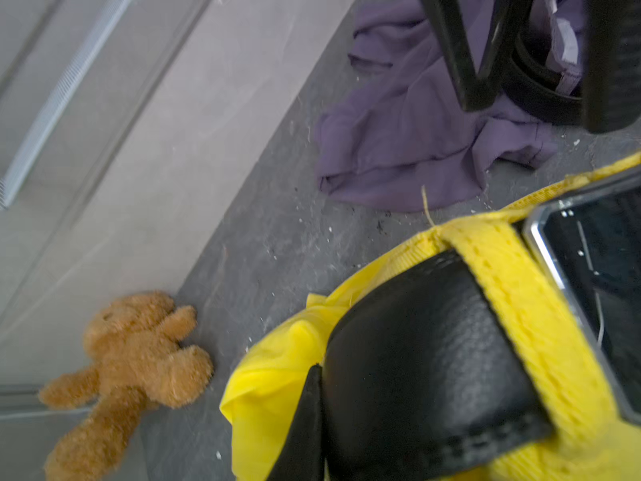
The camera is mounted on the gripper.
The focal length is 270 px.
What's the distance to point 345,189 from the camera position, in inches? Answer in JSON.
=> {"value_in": 15.0}
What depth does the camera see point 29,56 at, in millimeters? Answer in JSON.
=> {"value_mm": 387}
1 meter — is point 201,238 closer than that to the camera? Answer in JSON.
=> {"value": true}
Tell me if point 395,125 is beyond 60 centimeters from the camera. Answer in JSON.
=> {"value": false}
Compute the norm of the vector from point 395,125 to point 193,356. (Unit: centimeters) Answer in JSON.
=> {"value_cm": 42.4}
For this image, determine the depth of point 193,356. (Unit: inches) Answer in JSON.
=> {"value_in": 16.5}
